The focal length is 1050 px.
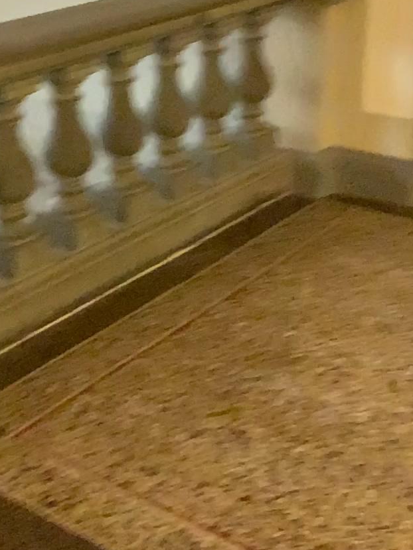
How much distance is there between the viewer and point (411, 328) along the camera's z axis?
3315mm

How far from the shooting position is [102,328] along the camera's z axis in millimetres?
3314

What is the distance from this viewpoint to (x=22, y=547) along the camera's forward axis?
2.36 meters

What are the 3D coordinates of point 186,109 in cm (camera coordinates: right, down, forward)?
(-7, -62, 394)

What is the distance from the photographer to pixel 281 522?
247cm

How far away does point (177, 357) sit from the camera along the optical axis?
3155 millimetres

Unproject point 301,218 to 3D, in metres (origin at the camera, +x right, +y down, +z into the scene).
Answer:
(0.37, -0.22, 4.14)

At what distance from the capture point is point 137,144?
372cm

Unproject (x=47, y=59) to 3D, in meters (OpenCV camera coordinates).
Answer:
(-0.45, -0.61, 2.92)

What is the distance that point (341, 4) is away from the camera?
4125mm

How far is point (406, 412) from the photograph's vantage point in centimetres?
289

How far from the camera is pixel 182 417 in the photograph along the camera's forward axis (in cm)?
286
